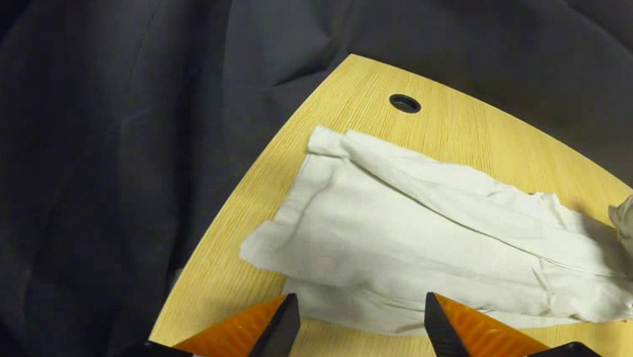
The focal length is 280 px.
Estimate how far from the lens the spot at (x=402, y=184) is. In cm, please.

roughly 29.0 centimetres

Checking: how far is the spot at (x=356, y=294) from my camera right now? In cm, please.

roughly 20.1 centimetres

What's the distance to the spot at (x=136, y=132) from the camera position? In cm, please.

roughly 39.9 centimetres

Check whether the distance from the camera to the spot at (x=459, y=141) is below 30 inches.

yes

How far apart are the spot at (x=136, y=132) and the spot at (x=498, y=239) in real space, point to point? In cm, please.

roughly 57.7 centimetres

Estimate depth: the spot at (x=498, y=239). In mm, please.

roughly 253 millimetres

